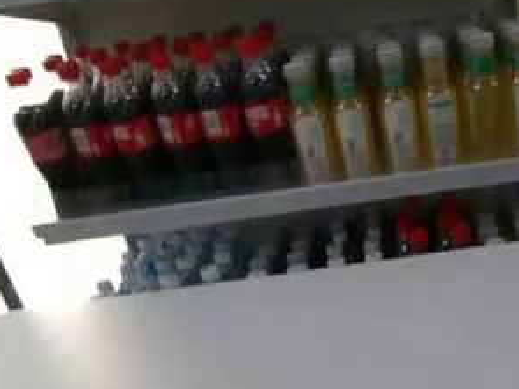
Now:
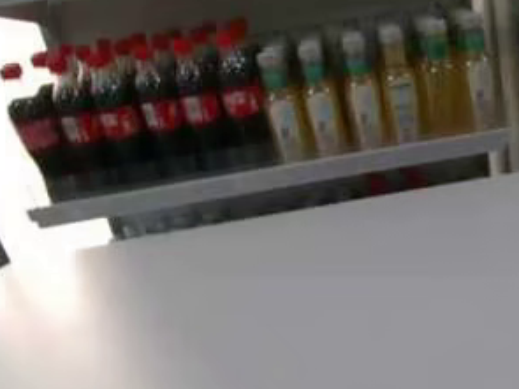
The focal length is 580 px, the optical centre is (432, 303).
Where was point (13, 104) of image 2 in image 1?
[20, 112]
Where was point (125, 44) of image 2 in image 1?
[144, 49]
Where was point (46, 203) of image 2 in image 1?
[53, 219]
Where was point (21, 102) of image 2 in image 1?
[29, 110]
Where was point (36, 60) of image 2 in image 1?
[48, 64]
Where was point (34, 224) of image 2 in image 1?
[39, 240]
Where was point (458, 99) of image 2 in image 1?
[502, 119]
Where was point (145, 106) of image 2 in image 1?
[160, 118]
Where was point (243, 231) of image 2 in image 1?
[253, 295]
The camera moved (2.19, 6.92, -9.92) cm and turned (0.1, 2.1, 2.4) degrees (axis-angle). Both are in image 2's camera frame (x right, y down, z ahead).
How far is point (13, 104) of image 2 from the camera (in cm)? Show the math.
In image 1: (20, 112)
Lens distortion: too large to triangulate
Depth by eye ≈ 98.3 cm
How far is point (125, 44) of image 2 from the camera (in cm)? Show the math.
In image 1: (144, 49)
Lens distortion: small
Corrected for the turn = (144, 49) rotated by (-0.1, -2.1, -2.4) degrees = (107, 58)
Parallax in x = 107 - 125 = -18 px
Pixels from centre = 107 - 432 = -325 px
Depth = (focal length × move right - pixels from centre × move ahead) / parallax = (580 × 2.19 - (-325) × (-9.92)) / (-18) = (1270.2 - 3224) / (-18) = -1953.8 / (-18) = 108.5 cm
